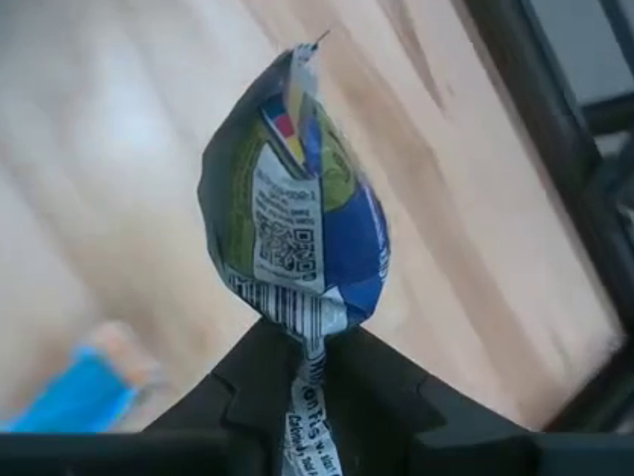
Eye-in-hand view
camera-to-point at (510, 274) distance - 30.2 centimetres.
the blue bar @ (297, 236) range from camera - 8.8 centimetres.
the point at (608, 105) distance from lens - 32.0 centimetres.
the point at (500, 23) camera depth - 29.2 centimetres.
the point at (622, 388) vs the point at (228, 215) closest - The point at (228, 215).
